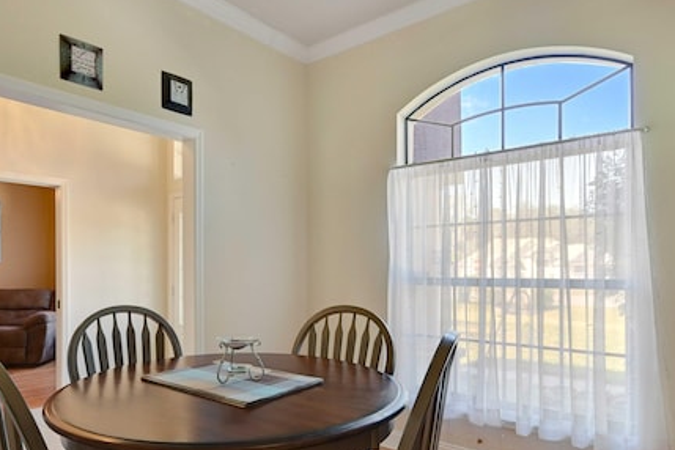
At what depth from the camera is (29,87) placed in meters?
2.07

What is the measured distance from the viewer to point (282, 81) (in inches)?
140

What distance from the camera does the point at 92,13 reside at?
237 cm

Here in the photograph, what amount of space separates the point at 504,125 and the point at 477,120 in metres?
0.17

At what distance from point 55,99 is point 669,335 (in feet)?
9.92

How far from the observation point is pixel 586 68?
9.10 feet

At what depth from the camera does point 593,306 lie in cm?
247

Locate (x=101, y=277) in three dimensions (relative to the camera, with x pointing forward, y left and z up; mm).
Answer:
(4469, 2335, -517)

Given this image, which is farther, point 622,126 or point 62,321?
point 62,321

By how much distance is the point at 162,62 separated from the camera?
271cm

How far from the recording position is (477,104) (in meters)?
3.08

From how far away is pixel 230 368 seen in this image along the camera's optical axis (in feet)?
5.55

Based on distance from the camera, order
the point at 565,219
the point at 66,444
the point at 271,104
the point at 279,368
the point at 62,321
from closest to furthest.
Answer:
the point at 66,444
the point at 279,368
the point at 565,219
the point at 271,104
the point at 62,321

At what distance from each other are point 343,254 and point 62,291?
8.90 ft

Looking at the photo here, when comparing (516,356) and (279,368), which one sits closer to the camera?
(279,368)

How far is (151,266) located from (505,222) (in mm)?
3609

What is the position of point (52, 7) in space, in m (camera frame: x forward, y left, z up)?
(2.21, 1.34, 1.02)

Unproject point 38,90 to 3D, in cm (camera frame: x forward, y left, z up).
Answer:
(210, 137, 61)

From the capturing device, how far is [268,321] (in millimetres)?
3286

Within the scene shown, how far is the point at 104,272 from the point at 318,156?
252cm

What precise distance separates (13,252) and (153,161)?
10.1ft

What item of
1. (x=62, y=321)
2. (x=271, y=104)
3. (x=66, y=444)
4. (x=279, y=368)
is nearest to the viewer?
(x=66, y=444)

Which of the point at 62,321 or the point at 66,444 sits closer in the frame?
the point at 66,444
